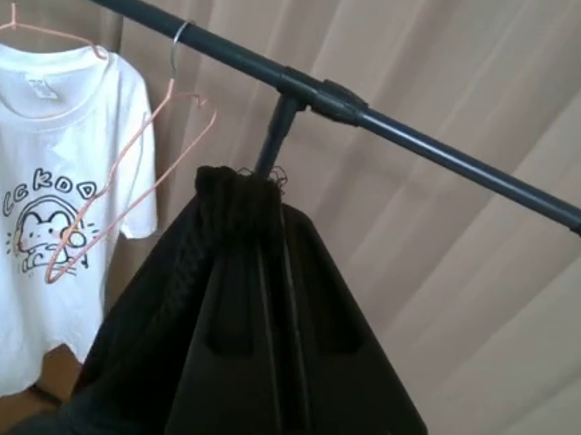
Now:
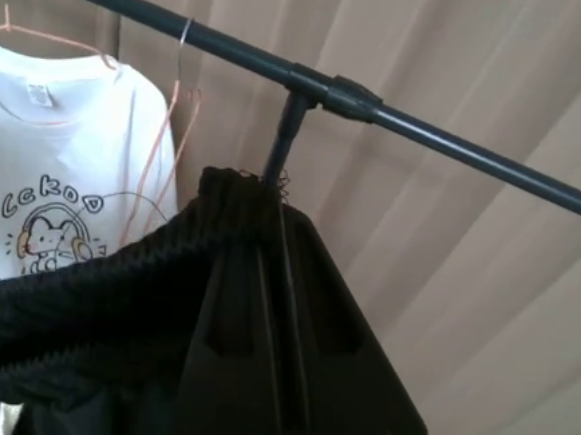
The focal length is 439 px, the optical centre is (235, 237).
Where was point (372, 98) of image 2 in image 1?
[358, 101]
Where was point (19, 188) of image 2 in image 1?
[15, 185]
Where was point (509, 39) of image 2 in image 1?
[493, 59]
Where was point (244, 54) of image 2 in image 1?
[238, 56]
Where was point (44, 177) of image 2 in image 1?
[38, 171]
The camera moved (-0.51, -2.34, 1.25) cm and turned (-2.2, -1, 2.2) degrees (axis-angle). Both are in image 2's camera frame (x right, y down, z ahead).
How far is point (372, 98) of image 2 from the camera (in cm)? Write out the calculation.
Match in image 1: (358, 101)
Lens distortion: small
With the camera's turn undone = (358, 101) rotated by (2.2, 1, -2.2) degrees = (362, 77)
Parallax in y = 77 - 98 = -21 px
Pixels from centre = 77 - 237 = -160 px
Depth = (focal length · move down - pixels from centre · move ahead) / parallax = (439 · (-2.34) - (-160) · 1.25) / (-21) = (-1027.26 - (-200)) / (-21) = -827.26 / (-21) = 39.4 cm
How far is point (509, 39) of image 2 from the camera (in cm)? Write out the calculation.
Match in image 1: (493, 59)
Lens distortion: small
With the camera's turn undone = (493, 59) rotated by (2.2, 1, -2.2) degrees = (500, 27)
Parallax in y = 27 - 39 = -12 px
Pixels from centre = 27 - 237 = -210 px
Depth = (focal length · move down - pixels from centre · move ahead) / parallax = (439 · (-2.34) - (-210) · 1.25) / (-12) = (-1027.26 - (-262.5)) / (-12) = -764.76 / (-12) = 63.7 cm
